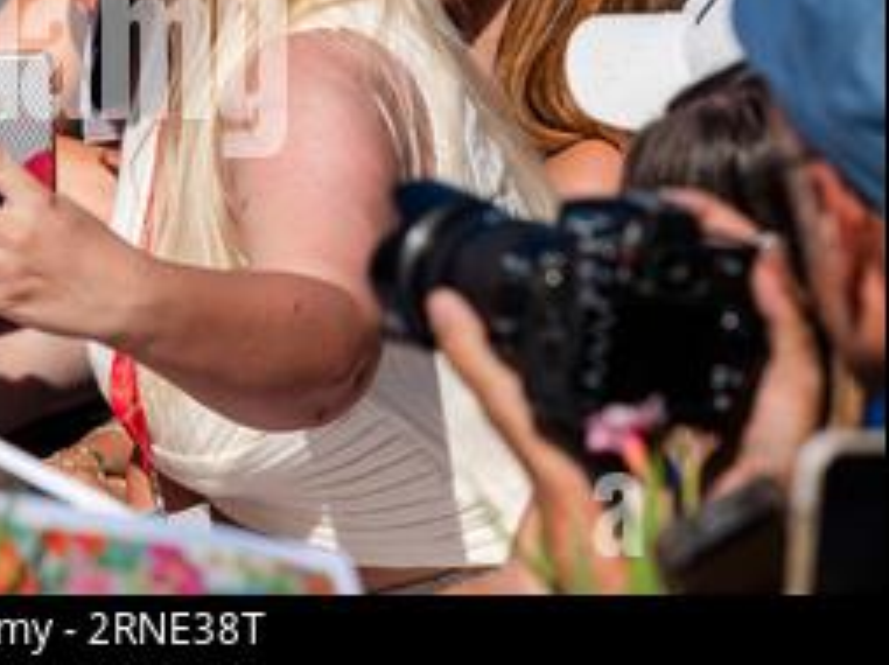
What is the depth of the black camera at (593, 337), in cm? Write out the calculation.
Edge pixels: (382, 317), (761, 317)
True size ≈ 31.3 cm
Size in the image = 761 - 382 = 379 px
Focal length ≈ 3200 px
Distance = focal length * true size / size in the image = 3200 * 31.3 / 379 = 264.3 cm
